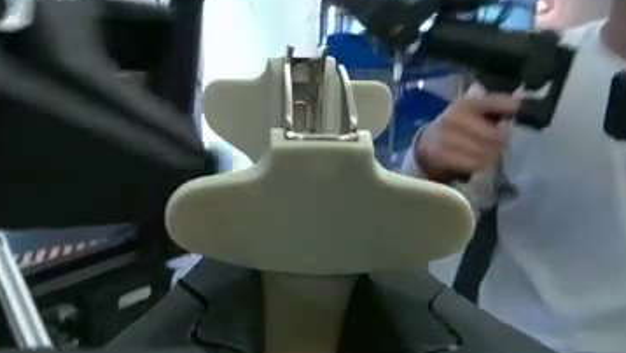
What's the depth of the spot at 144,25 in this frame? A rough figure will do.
about 205 mm

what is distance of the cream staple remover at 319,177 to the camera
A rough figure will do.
about 73 mm

